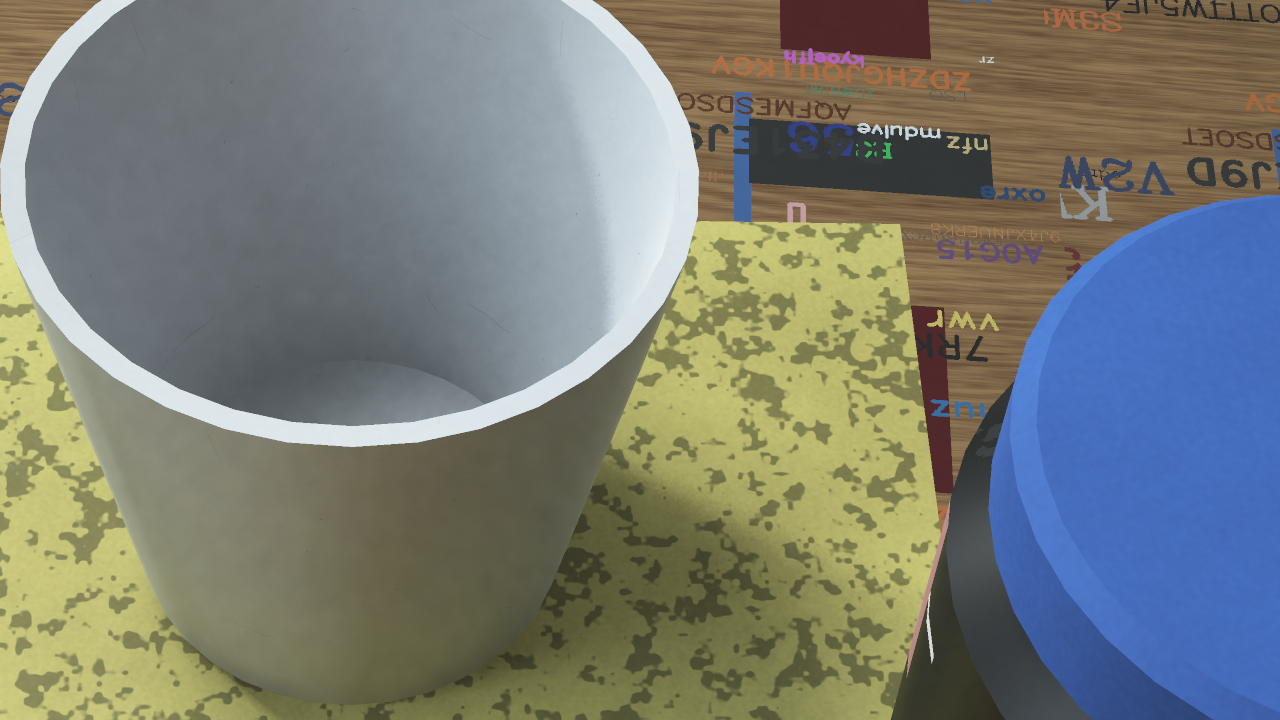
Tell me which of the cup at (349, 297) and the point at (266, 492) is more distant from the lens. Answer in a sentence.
In terms of distance to the camera, between the cup at (349, 297) and the point at (266, 492) the larger belongs to the cup at (349, 297).
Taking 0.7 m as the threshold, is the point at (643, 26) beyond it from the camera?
yes
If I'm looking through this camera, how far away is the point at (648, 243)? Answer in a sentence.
From where the picture was taken, the point at (648, 243) is about 0.387 m away.
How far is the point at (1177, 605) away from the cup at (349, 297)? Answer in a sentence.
The direct distance between the point at (1177, 605) and the cup at (349, 297) works out to 0.212 m.
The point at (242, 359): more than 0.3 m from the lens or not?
yes
